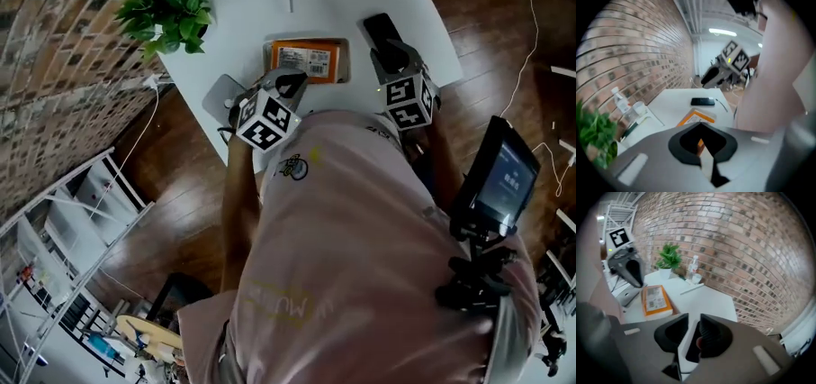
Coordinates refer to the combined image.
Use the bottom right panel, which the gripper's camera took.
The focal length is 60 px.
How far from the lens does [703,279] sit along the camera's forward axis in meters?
0.525

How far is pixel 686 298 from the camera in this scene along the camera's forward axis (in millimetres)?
339

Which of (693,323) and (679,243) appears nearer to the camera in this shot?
(693,323)

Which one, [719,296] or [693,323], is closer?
[693,323]

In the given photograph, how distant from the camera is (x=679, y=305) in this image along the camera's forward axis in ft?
0.938

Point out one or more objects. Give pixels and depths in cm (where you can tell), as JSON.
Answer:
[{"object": "clear bottle", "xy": [693, 268]}, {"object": "slim white stick", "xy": [692, 289], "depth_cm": 42.5}]

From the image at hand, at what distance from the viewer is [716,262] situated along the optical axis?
1.366 feet

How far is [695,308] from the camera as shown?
298mm

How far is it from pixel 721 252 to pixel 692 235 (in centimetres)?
27.2

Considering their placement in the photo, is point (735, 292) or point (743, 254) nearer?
point (743, 254)

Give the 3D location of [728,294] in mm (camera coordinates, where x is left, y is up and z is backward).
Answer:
(-319, -75, -513)

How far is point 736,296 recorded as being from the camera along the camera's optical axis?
0.492 metres

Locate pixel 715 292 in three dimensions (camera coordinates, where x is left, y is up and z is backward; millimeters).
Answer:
(-167, -53, -478)

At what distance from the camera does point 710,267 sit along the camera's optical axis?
450 mm

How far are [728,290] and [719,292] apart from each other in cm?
10.0

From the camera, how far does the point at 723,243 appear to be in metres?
0.333

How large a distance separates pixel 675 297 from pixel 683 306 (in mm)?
77

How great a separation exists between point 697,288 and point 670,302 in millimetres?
237
